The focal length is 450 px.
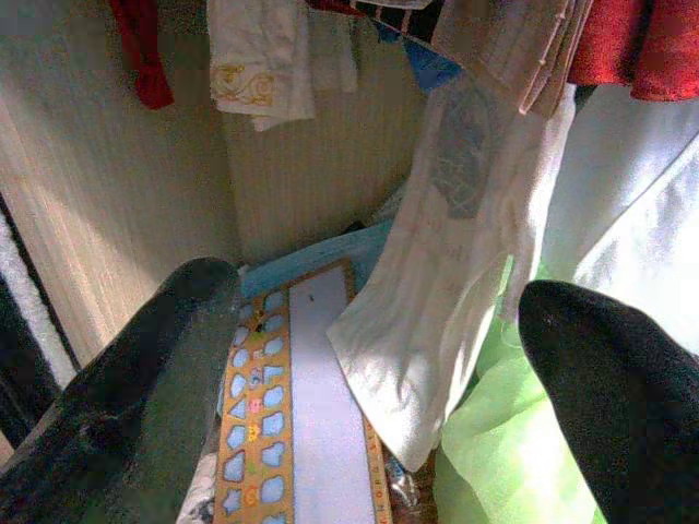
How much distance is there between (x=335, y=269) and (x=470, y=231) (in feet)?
0.945

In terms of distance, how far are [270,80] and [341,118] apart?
17.8 centimetres

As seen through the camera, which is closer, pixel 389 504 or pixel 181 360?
pixel 181 360

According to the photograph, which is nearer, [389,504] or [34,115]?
[34,115]

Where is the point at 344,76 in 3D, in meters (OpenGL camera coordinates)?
(-0.010, 0.207, -0.497)

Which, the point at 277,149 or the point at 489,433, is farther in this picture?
the point at 277,149

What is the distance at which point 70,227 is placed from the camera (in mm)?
331

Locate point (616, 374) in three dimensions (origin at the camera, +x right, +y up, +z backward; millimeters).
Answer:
(41, -18, -69)

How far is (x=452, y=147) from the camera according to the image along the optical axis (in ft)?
1.404

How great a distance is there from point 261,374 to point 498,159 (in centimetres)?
41.7

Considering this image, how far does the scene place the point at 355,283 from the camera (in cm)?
63.5

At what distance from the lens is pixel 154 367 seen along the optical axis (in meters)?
0.062

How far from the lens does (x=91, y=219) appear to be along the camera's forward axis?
350 millimetres

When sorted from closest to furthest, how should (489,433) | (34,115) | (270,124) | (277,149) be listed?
(34,115) < (489,433) < (270,124) < (277,149)

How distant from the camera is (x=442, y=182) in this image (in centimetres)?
45.6

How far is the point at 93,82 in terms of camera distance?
332 mm

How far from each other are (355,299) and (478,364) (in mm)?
207

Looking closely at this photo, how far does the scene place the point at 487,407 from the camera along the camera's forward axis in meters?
0.381

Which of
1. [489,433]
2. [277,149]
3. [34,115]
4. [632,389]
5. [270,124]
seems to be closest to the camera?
[632,389]

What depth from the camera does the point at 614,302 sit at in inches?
3.20

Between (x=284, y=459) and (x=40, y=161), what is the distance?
14.98 inches

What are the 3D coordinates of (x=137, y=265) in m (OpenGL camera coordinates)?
(-0.202, -0.004, -0.414)

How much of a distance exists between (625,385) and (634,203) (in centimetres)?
33.5
